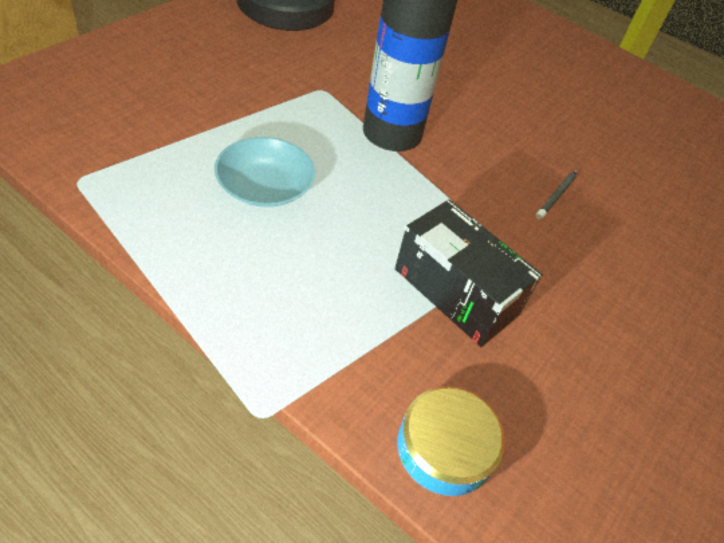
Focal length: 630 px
From the viewpoint of this photo, the spot at pixel column 239, row 166 is 70.2 cm away.
From the viewpoint of this photo, the can at column 451, row 441 is 49.8 cm away.
From the viewpoint of this photo, the box at column 465, row 271 is 56.7 cm away.
From the viewpoint of this photo, the pen at column 555, row 196 is 74.0 cm away.
From the viewpoint of this photo, the bowl at column 264, row 170 is 70.7 cm away.
From the viewpoint of this photo, the spot at pixel column 709, row 346 is 63.9 cm away.
The distance from the camera to the spot at pixel column 307, row 158 is 70.0 cm.
From the camera's viewpoint, the closer of the spot at pixel column 460, row 487 and the spot at pixel column 644, row 97 is the spot at pixel column 460, row 487.
